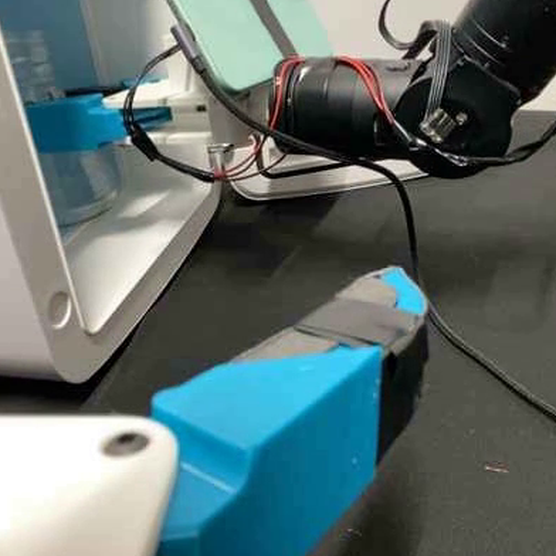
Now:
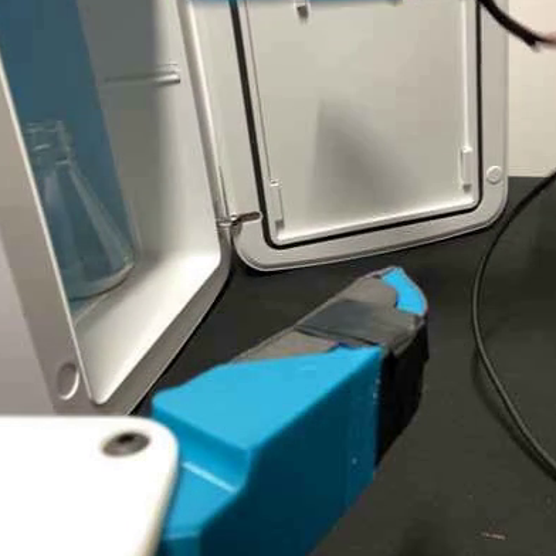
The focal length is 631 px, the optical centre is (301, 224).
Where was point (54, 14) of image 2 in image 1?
out of view
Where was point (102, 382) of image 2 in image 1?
[94, 311]
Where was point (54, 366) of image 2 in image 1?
[46, 296]
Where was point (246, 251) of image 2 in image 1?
[237, 180]
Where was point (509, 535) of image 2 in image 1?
[511, 467]
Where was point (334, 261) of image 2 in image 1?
[327, 192]
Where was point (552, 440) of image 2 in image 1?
[552, 375]
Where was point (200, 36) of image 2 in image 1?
out of view
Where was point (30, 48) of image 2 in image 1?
out of view
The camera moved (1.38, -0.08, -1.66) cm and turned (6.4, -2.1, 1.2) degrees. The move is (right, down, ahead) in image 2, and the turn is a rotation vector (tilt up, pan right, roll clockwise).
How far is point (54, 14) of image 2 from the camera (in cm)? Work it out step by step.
In image 1: out of view, so can't triangulate
Depth ~ 46.8 cm
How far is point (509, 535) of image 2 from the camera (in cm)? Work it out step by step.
In image 1: (511, 467)
Lens distortion: too large to triangulate
Depth ~ 28.0 cm
